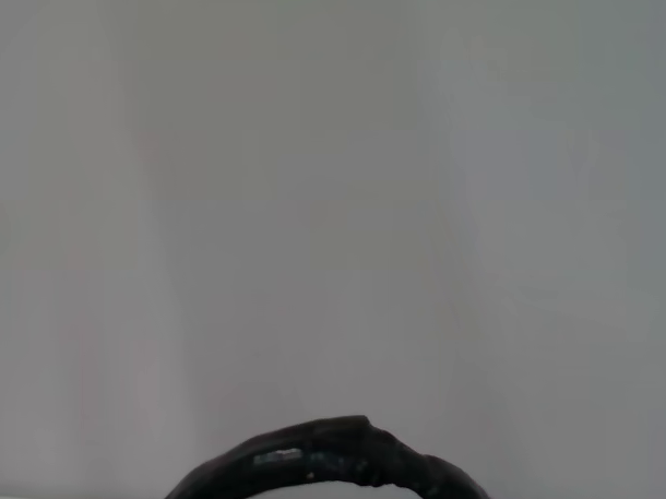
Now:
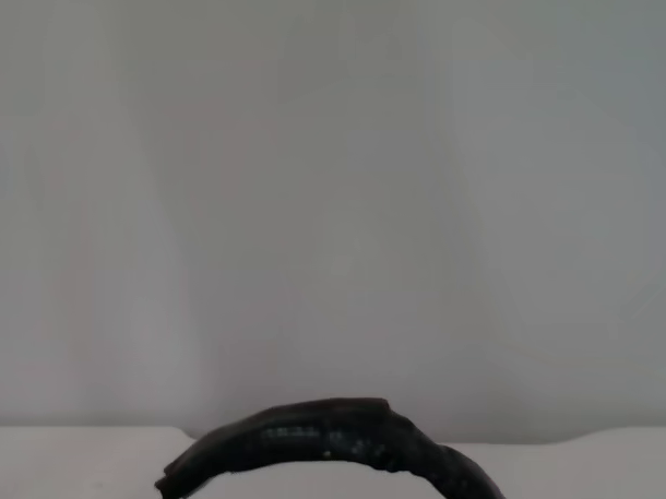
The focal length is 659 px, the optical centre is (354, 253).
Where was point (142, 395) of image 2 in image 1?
[135, 478]
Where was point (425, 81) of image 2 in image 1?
[429, 148]
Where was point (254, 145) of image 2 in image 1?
[252, 214]
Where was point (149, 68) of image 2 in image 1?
[149, 133]
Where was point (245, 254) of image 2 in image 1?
[240, 330]
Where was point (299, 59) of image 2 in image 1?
[298, 124]
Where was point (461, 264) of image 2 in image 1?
[471, 351]
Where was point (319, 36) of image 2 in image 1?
[318, 100]
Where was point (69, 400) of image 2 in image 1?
[64, 477]
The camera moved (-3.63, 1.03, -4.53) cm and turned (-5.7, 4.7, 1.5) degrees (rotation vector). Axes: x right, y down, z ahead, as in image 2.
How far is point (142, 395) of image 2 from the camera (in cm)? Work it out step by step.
Same point in image 1: (135, 478)
Lens distortion: small
With the camera's turn undone = (135, 478) rotated by (5.7, -4.7, -1.5) degrees = (86, 419)
Shift in x = 86 - 142 = -56 px
Pixels from centre = 86 - 354 = -268 px
Depth = (focal length × move right - pixels from centre × move ahead) / shift = (659 × (-3.63) - (-268) × (-4.53)) / (-56) = (-2392.17 - 1214.04) / (-56) = -3606.21 / (-56) = 64.4 cm
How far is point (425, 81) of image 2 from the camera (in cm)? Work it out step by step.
Same point in image 1: (429, 148)
Lens distortion: small
With the camera's turn undone = (429, 148) rotated by (5.7, -4.7, -1.5) degrees = (372, 79)
Shift in x = 372 - 425 = -53 px
Pixels from centre = 372 - 354 = 18 px
Depth = (focal length × move right - pixels from centre × move ahead) / shift = (659 × (-3.63) - 18 × (-4.53)) / (-53) = (-2392.17 - (-81.54)) / (-53) = -2310.63 / (-53) = 43.6 cm
